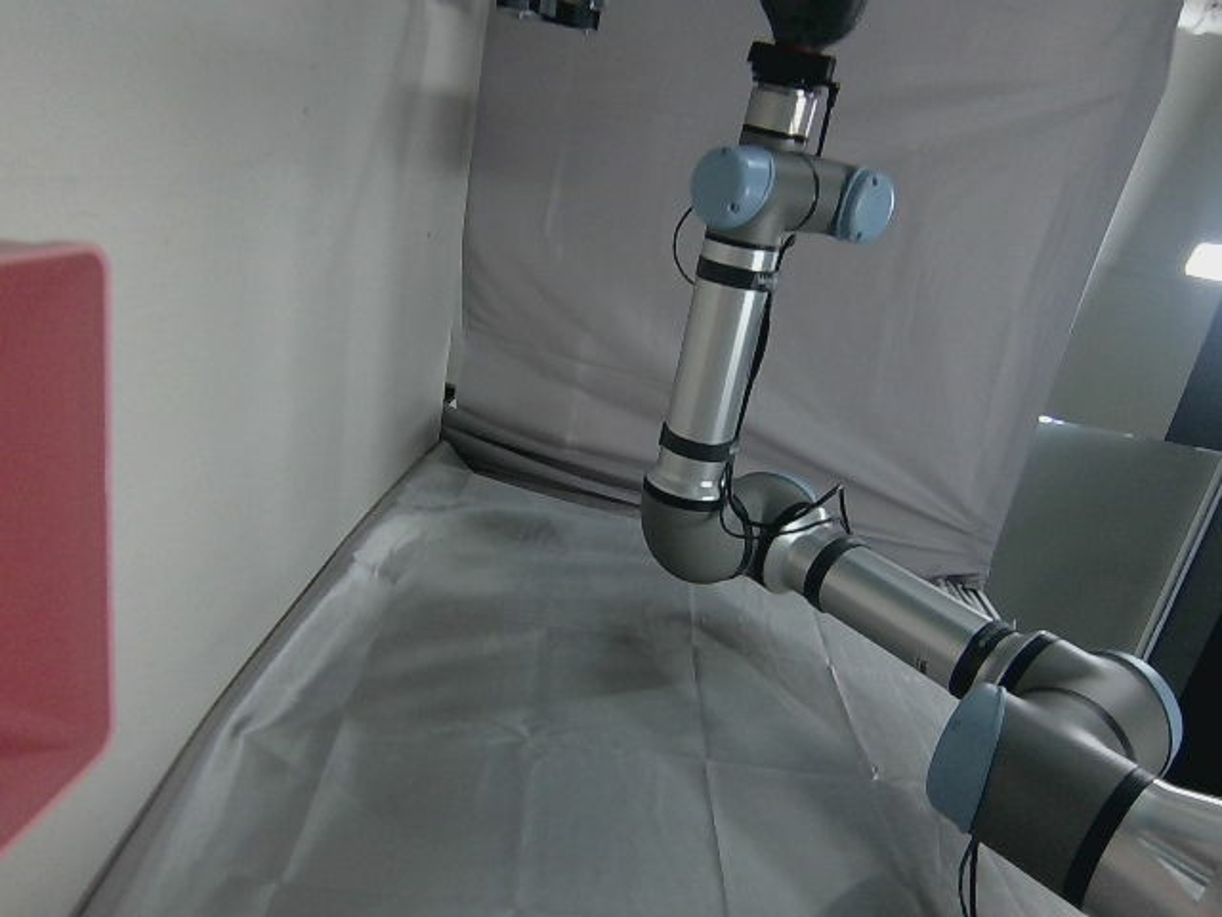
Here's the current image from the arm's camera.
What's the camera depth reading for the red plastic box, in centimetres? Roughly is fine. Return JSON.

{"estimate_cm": 38}

